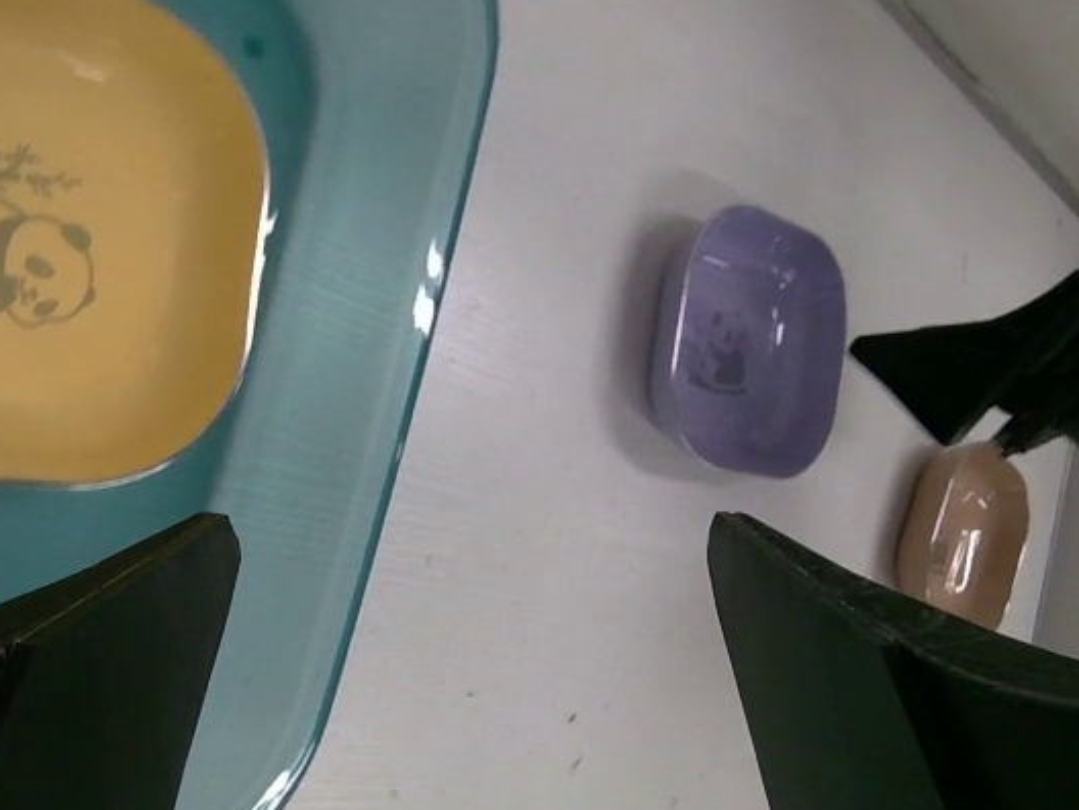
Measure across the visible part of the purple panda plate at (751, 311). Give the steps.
Physical size ≈ 14.3 cm
Edges: (731, 469), (768, 213)
Size in pixels = √((768 − 731)² + (469 − 213)²) = 259 px
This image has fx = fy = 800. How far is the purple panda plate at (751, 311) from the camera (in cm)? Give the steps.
Depth = focal length × physical size ÷ size in pixels = 800 × 14.3 ÷ 259 = 44.2 cm
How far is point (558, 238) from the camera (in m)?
0.40
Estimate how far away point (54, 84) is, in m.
0.24
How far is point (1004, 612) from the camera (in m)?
0.66
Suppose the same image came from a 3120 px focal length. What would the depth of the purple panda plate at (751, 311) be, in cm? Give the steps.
Depth = focal length × physical size ÷ size in pixels = 3120 × 14.3 ÷ 259 = 172.3 cm
